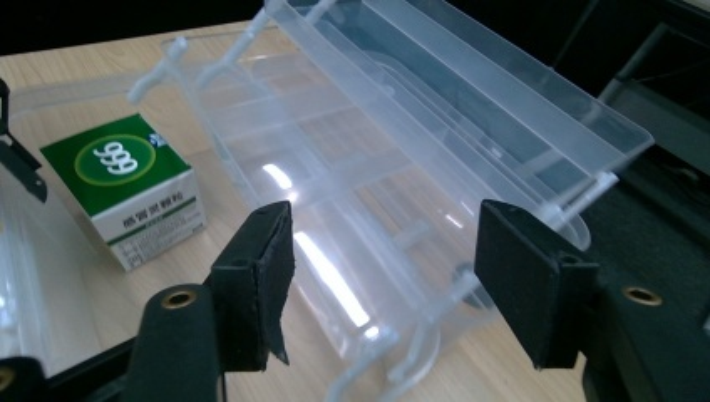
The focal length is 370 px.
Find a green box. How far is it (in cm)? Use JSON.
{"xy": [129, 180], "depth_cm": 26.4}
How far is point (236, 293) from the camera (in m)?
0.07
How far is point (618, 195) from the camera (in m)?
1.52
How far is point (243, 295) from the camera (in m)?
0.07
